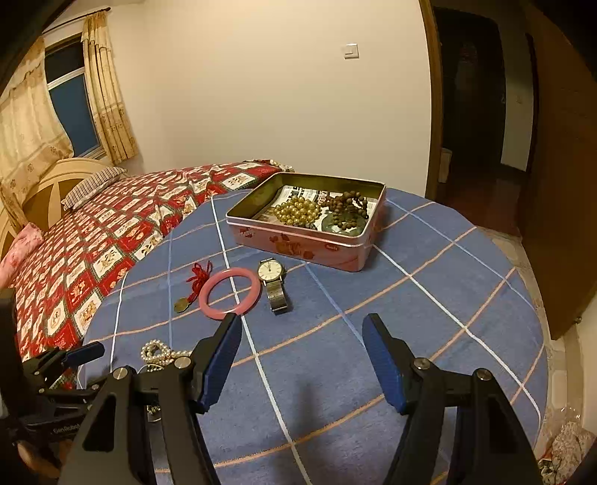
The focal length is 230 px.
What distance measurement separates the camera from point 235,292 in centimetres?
26.2

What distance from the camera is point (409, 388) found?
0.212 ft

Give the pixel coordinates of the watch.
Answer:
(274,284)

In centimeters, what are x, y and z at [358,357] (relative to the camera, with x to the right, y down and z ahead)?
(5.0, 8.6, 18.0)

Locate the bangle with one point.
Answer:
[230,293]

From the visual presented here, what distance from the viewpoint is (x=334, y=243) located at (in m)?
0.244

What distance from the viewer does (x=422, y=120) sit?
97.3cm

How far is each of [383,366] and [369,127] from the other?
138.2cm

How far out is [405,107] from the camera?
971 millimetres

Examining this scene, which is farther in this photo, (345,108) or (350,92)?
(345,108)

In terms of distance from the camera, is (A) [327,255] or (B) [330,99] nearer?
(A) [327,255]

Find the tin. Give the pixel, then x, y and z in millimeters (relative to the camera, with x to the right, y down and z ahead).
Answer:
(306, 239), at (6, -20, 260)

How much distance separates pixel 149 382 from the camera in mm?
64

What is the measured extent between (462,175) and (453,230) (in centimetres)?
230.8

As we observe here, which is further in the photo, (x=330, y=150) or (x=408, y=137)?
(x=330, y=150)

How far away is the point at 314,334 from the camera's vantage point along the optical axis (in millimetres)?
206

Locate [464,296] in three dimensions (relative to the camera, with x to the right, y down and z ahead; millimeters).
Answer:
(174, 42, 196)

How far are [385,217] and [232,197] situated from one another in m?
0.304

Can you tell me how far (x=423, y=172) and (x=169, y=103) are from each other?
223.4 centimetres

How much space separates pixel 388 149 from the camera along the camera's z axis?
118.3 centimetres
